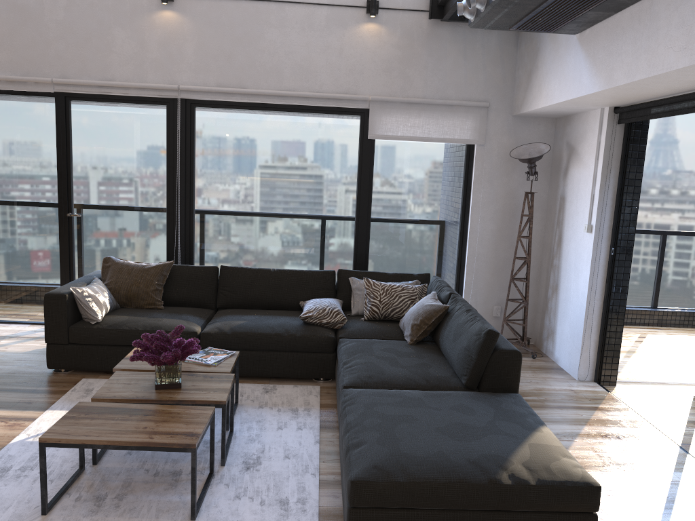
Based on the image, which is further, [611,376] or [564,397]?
[611,376]

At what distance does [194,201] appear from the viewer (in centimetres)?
535

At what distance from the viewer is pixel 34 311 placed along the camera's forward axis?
5439 millimetres

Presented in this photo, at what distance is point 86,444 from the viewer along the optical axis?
8.21ft

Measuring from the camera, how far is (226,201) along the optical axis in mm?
5367

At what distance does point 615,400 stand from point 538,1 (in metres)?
2.72

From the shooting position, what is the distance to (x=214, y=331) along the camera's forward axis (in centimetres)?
425

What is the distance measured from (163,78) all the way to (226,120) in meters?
0.61

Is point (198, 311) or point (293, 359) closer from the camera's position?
point (293, 359)

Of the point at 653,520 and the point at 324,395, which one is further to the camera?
the point at 324,395

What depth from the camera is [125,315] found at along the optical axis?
14.5 ft

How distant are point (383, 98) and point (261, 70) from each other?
106cm

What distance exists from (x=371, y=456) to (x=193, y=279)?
9.38 feet

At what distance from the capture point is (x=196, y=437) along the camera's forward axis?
257 centimetres

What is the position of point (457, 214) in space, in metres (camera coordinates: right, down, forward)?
(1.00, -0.51, 5.47)

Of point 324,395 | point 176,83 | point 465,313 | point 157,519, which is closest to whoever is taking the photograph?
point 157,519

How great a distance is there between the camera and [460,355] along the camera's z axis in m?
3.47

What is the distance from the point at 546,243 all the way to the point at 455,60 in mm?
1800

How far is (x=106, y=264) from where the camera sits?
4784mm

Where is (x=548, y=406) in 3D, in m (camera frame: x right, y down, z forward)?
(1.36, 0.93, 4.07)

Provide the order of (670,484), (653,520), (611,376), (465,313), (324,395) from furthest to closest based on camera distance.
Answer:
(611,376), (324,395), (465,313), (670,484), (653,520)

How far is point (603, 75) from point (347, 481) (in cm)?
275

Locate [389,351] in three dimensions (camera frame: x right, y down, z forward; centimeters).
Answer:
(27, 52, 385)
